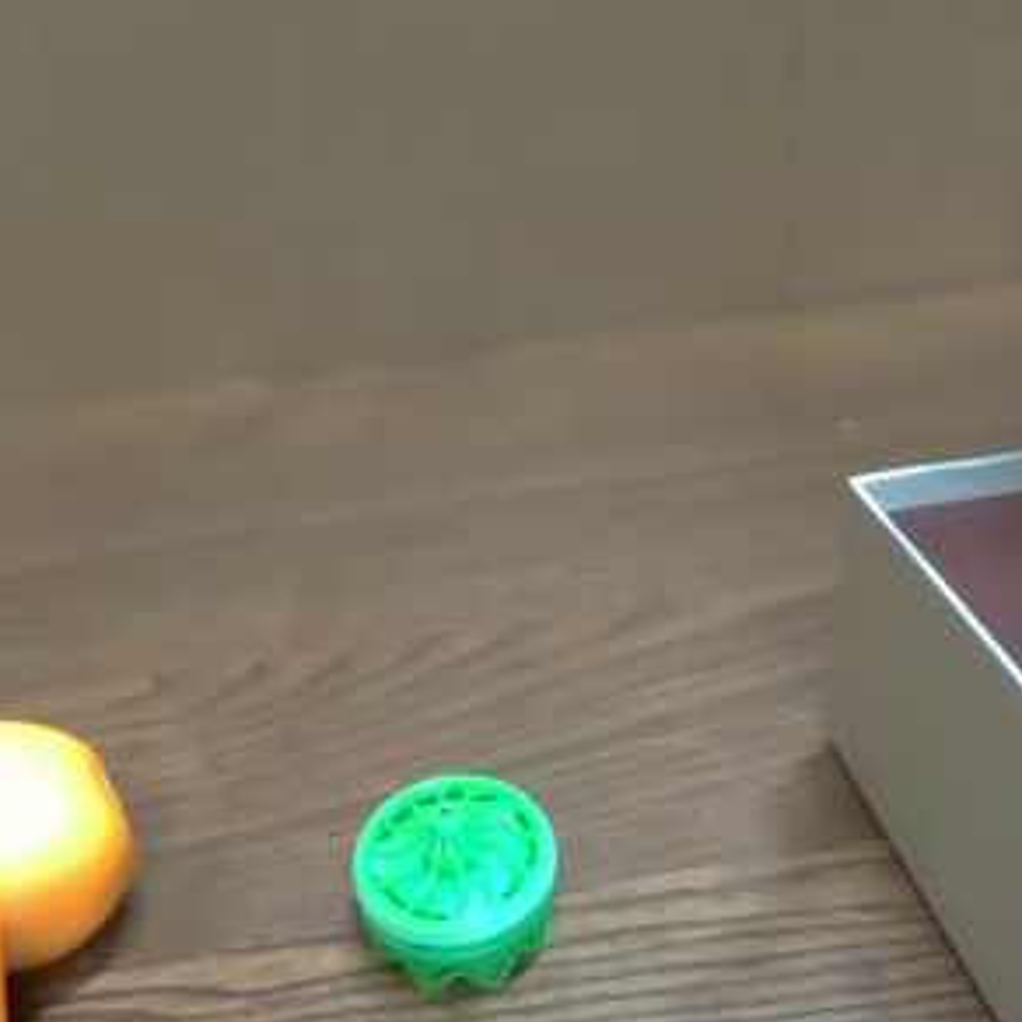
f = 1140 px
Q: Can you estimate how wide the round green plastic spoked toy near <453, 845> actually is? Tell me briefly.
A: Approximately 4.9 centimeters.
Q: How far apart are the round green plastic spoked toy near <453, 845> and the orange toy near <1, 778> in real space, point to point? Tell me briefly.
A: ~11.2 centimeters
